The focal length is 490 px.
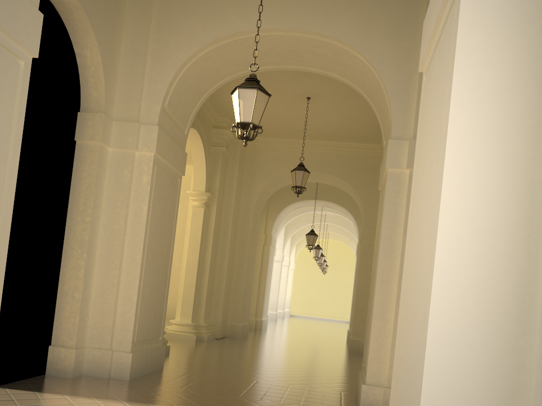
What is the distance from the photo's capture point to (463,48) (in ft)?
9.47

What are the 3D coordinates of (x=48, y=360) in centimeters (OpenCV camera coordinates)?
(-332, 234, 705)

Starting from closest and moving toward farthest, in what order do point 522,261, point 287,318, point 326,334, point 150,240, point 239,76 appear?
1. point 522,261
2. point 150,240
3. point 239,76
4. point 326,334
5. point 287,318

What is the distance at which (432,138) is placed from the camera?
3.36 metres

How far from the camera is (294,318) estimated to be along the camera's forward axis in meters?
33.6

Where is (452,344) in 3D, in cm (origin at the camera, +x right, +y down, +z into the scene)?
(98, 76, 258)

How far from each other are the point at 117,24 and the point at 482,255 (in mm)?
7112

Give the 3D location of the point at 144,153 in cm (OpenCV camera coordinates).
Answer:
(-199, -77, 795)

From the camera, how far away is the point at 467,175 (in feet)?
9.01

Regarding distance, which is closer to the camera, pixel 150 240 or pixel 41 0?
pixel 41 0

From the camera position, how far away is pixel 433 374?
2560 mm

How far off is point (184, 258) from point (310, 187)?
789 cm

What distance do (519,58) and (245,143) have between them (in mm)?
3639

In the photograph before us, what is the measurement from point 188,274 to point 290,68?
704 cm

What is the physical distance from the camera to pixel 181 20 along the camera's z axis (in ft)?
27.2

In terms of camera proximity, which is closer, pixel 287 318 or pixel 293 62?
pixel 293 62

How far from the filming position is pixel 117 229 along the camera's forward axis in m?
7.66

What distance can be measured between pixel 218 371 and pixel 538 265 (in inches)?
288

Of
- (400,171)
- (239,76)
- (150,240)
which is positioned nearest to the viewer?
(400,171)

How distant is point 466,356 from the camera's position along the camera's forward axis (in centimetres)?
256

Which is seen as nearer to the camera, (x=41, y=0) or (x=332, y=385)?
(x=41, y=0)

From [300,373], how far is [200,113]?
24.8 ft

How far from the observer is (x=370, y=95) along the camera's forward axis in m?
8.66
